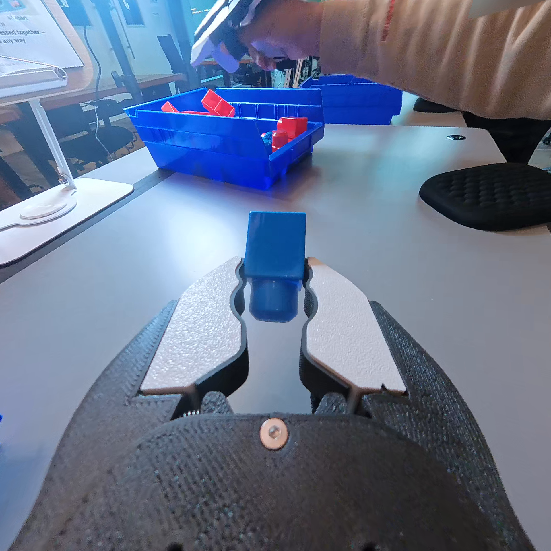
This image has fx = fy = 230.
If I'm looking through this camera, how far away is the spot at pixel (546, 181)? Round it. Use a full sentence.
From the viewpoint of this photo, the spot at pixel (546, 181) is 0.30m away.
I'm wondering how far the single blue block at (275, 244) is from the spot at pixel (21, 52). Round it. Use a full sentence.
The single blue block at (275, 244) lies at a distance from the spot at pixel (21, 52) of about 0.43m.
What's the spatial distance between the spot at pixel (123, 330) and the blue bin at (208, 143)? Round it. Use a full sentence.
The spot at pixel (123, 330) and the blue bin at (208, 143) sit about 0.30m from each other.
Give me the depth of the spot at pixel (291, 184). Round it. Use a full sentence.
The distance from the camera to the spot at pixel (291, 184) is 0.39m.
